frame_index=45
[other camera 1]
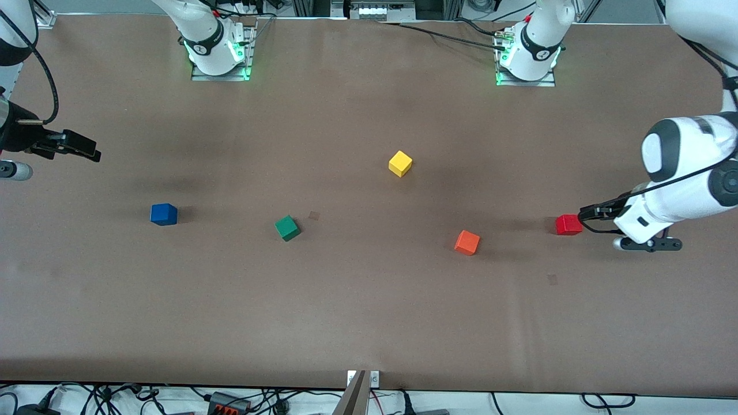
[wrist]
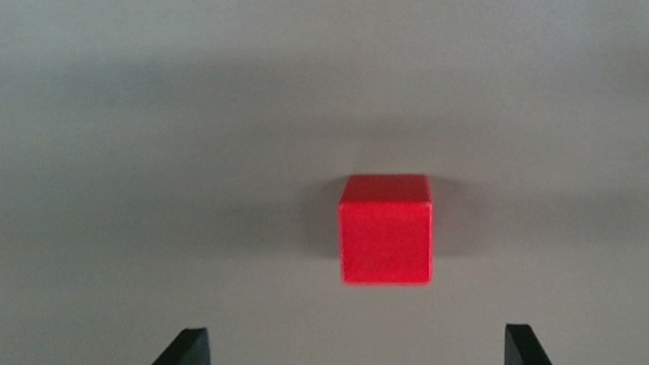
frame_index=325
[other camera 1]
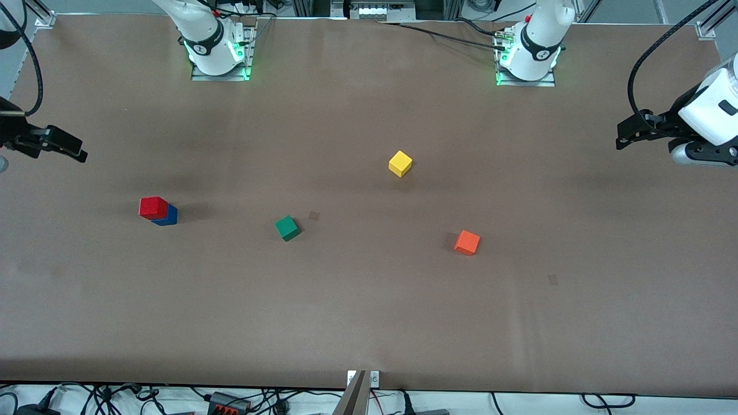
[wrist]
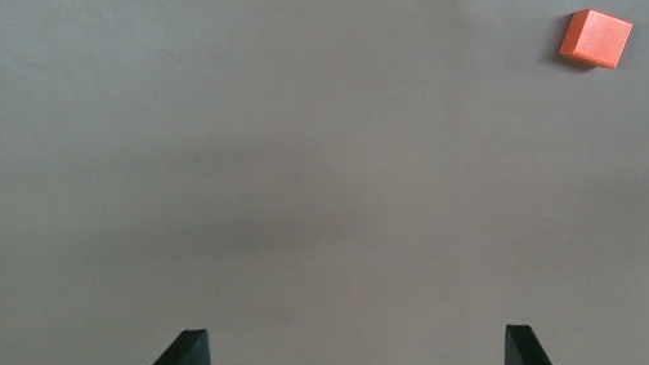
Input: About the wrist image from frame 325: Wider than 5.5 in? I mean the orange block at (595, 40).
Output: no
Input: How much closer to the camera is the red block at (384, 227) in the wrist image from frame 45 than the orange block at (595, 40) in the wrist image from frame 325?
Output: 10.0 in
